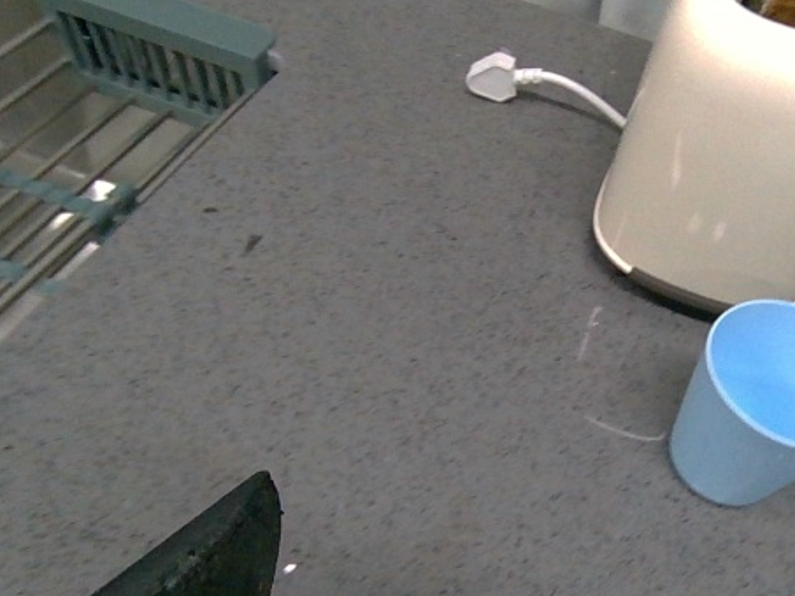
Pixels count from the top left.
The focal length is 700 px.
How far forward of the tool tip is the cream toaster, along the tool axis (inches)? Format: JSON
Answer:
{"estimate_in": 9.8}
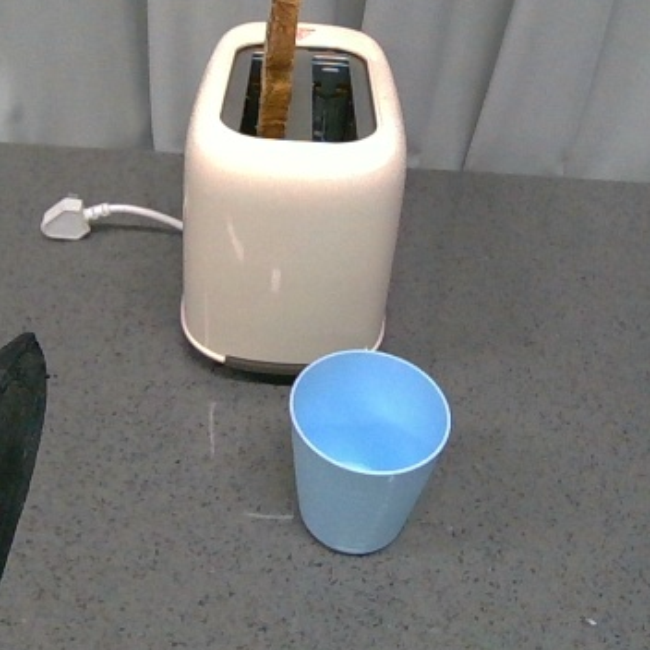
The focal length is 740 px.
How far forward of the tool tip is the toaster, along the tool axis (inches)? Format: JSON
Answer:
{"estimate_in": 10.9}
